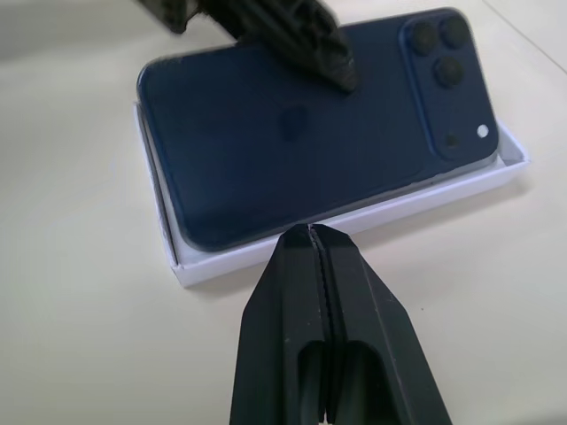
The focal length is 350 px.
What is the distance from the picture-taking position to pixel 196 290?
16.0cm

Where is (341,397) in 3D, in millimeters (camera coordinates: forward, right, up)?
(63, 11, -34)

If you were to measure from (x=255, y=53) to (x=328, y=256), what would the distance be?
105mm

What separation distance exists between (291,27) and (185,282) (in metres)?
0.116

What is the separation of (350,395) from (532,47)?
318 millimetres

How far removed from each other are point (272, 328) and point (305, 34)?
0.120m

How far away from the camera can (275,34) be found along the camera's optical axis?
138mm

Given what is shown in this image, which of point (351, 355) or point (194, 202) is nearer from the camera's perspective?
point (351, 355)

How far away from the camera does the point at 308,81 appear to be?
14.8 centimetres

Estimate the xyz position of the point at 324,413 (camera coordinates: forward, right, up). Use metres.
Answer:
(0.065, 0.009, -0.038)

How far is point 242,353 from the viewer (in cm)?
6.1

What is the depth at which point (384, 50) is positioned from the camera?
159 mm

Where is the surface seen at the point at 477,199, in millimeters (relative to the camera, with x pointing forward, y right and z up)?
(191, 110, 7)

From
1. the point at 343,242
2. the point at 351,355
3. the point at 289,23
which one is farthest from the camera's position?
the point at 289,23

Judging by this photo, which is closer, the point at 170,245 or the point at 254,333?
the point at 254,333

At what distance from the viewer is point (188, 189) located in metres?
0.138

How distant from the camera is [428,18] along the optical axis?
0.541 ft

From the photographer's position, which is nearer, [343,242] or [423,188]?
[343,242]

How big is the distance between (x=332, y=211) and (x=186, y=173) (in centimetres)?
6.2

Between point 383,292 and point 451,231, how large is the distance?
13.1cm

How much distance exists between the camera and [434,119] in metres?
0.165

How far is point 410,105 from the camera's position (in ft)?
0.532

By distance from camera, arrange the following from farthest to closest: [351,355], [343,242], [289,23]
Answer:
1. [289,23]
2. [343,242]
3. [351,355]
